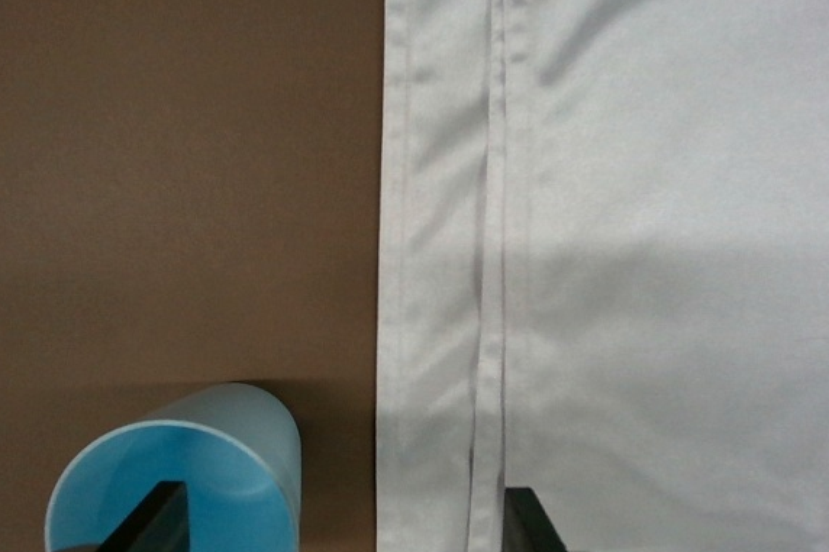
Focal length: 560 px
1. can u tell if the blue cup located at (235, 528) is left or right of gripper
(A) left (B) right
A
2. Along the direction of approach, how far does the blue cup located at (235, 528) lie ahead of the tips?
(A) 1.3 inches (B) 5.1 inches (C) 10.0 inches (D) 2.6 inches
D
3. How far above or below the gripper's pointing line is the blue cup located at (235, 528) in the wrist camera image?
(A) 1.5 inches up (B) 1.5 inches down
B
